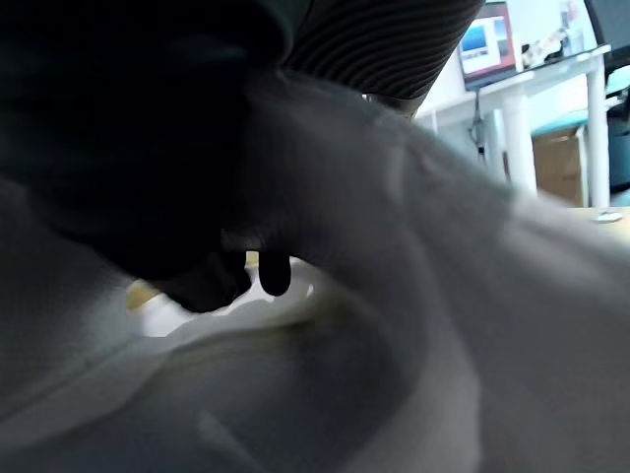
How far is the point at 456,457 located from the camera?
0.072 meters

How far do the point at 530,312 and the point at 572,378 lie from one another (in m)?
0.014

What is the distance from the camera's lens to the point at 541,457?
0.199 feet

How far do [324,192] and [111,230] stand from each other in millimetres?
48

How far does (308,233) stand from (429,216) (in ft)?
0.100

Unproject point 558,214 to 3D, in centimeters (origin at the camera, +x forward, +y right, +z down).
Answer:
(7.6, 6.3, -0.9)

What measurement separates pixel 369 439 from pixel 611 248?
0.249ft

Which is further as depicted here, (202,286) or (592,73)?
(592,73)

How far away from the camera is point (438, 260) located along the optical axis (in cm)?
7.5

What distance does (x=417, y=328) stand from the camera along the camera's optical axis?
0.080 meters

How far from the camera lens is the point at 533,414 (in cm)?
6.4

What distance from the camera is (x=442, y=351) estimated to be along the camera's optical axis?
0.246 ft

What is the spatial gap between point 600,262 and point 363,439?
7.2 centimetres

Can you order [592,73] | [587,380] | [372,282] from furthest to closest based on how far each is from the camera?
[592,73]
[372,282]
[587,380]

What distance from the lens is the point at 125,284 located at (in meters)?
0.097

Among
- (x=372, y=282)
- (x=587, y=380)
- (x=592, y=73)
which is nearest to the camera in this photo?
(x=587, y=380)

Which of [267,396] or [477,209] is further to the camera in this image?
[267,396]

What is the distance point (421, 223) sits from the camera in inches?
2.98

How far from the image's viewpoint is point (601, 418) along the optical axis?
56 mm

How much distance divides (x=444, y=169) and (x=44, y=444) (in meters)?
0.134

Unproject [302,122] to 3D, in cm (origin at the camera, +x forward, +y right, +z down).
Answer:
(6.8, 0.1, -2.8)

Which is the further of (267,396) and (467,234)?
(267,396)

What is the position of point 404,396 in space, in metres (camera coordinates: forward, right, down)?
(0.082, 0.027, 0.038)
